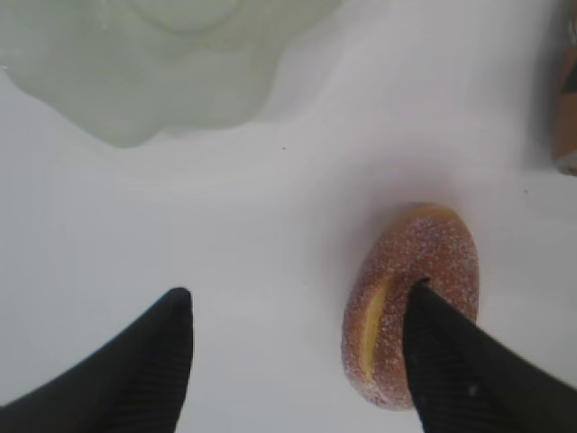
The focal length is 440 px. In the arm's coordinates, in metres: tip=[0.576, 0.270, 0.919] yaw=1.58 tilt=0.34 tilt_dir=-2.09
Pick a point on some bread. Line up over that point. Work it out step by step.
Bread: pixel (429, 244)
Where the gripper would land: (369, 208)
Error right in the image ≈ 0.035 m
Error up in the image ≈ -0.006 m
Image right, in the arm's axes = (cos(yaw), sin(yaw)) = (cos(1.58), sin(1.58)) = (-0.009, 1.000)
Image up, in the arm's axes = (-sin(yaw), cos(yaw)) = (-1.000, -0.009)
Move = error right · image right + error up · image up = 0.035 · (-0.009, 1.000) + (-0.006) · (-1.000, -0.009) = (0.006, 0.035) m
New position = tip + move = (0.576, 0.270) + (0.006, 0.035) = (0.582, 0.305) m
Distance to move = √(0.006² + 0.035²) = 0.036 m
Lined up already (within 0.02 m)? 0.036 ≥ 0.02, so no
